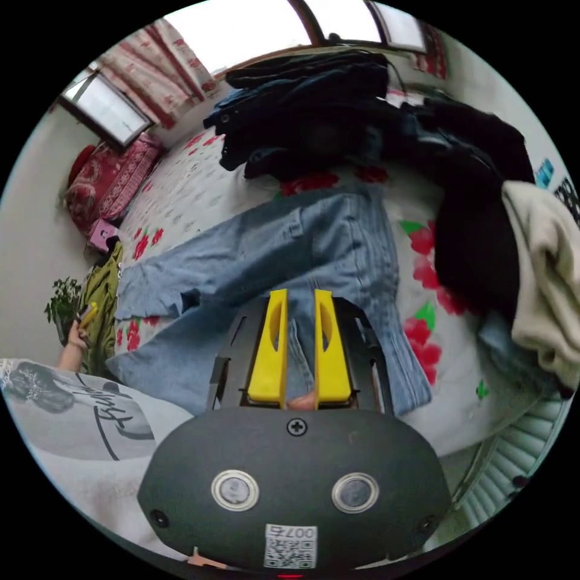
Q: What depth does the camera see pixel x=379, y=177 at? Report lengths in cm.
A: 33.4 centimeters
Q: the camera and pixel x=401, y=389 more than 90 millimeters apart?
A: Yes
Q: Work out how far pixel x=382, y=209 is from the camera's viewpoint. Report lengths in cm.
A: 25.0 centimeters
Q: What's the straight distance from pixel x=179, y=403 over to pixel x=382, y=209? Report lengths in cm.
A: 63.4 centimeters
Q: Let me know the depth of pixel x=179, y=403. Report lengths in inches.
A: 13.5 inches
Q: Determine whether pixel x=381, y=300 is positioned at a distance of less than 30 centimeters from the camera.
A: Yes
